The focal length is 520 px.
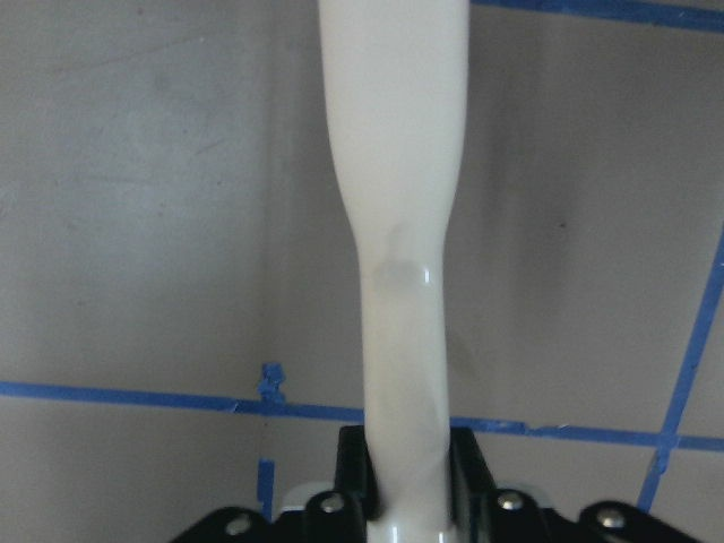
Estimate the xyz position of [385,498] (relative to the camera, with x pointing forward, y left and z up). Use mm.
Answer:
(113, -4, -48)

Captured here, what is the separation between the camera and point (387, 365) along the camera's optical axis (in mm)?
142

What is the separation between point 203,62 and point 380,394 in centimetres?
19.6

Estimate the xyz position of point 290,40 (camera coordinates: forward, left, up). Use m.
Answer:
(0.254, 0.036, 0.113)

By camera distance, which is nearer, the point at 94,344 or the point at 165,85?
the point at 165,85

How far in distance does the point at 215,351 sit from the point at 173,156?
110 millimetres

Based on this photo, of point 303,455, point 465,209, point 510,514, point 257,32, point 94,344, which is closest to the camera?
point 510,514

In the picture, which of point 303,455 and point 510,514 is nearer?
point 510,514

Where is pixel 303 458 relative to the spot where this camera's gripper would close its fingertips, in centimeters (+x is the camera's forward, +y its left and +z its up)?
(16.4, 5.0, -5.7)

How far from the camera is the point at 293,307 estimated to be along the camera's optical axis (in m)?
0.294

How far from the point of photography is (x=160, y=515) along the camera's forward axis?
1.108 feet

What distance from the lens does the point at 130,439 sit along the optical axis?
1.052ft

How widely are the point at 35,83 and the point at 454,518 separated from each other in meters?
0.277

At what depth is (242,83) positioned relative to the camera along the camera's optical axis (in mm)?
259

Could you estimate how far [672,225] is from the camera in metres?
0.282

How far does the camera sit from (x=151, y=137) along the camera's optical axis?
267mm

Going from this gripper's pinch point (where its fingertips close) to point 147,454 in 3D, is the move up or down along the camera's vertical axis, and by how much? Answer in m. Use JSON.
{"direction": "down", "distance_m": 0.054}

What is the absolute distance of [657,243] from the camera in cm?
28.5

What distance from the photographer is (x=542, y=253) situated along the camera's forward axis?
0.941 ft

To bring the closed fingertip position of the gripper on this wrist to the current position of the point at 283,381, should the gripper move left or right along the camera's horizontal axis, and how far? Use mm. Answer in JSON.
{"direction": "left", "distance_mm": 60}

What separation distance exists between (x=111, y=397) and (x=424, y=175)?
0.259 metres

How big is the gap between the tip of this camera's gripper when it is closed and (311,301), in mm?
145

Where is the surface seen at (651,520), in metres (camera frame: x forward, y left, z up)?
(0.102, -0.056, -0.049)

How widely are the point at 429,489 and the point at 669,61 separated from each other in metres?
0.246

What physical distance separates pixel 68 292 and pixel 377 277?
8.88 inches

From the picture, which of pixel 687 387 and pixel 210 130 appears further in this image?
pixel 687 387

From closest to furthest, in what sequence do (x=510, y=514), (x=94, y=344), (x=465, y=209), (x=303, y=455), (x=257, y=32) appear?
(x=510, y=514) < (x=257, y=32) < (x=465, y=209) < (x=94, y=344) < (x=303, y=455)
